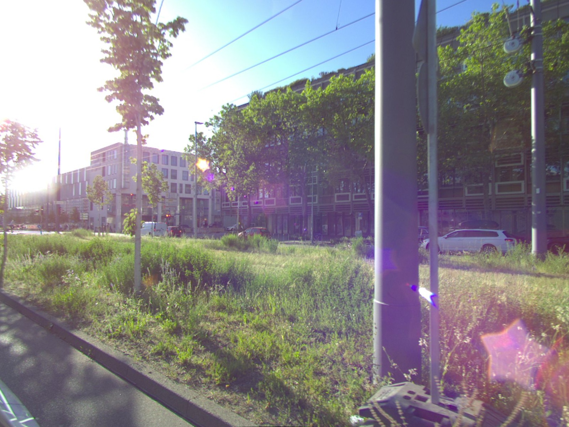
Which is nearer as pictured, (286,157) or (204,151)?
(286,157)

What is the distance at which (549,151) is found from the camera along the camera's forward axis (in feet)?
88.7

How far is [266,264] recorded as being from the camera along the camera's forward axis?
11057 mm

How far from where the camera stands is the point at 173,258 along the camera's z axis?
7517mm

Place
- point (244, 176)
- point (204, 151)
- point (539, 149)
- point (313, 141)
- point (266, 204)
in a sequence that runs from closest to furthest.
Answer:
point (244, 176)
point (539, 149)
point (313, 141)
point (204, 151)
point (266, 204)

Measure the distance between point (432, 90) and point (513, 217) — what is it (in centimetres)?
3724

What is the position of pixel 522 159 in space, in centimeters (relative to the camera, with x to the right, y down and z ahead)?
(2109, -466, 3178)

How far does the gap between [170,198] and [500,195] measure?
44970mm

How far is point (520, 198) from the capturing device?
106 feet

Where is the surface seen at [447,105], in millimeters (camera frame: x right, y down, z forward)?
(1018, -659, 2234)

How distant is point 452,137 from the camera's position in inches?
1092

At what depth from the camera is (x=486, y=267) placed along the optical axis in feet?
33.8

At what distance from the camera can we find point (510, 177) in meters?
33.3

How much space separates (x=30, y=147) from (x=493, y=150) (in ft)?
96.4

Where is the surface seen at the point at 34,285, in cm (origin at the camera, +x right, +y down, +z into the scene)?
(-538, 150, 754)

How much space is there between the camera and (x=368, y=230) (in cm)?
4610

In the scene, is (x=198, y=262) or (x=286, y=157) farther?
(x=286, y=157)

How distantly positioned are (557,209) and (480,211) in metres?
6.01

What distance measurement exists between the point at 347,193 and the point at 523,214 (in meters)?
18.5

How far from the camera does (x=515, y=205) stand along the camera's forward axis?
32.1m

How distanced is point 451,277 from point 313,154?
28.2 m

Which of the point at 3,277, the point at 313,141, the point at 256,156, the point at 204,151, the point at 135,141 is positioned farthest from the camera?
the point at 204,151

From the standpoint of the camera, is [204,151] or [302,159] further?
[204,151]
